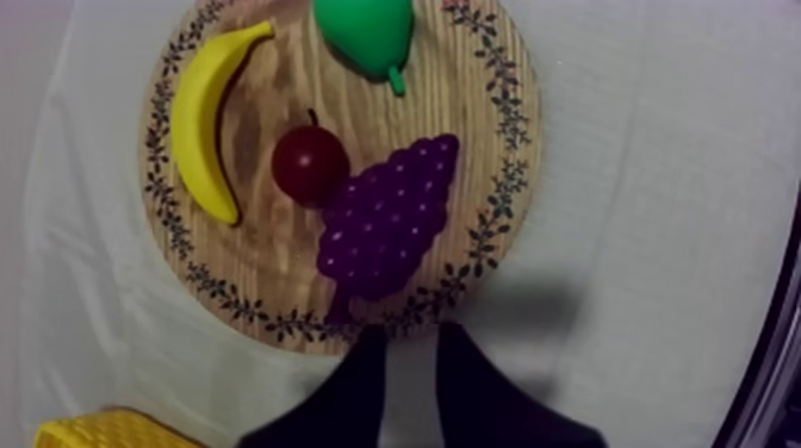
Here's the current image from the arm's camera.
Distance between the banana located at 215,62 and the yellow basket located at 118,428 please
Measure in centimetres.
32.7 cm
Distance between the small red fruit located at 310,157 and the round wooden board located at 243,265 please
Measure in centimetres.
11.6 cm
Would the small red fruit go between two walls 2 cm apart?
no
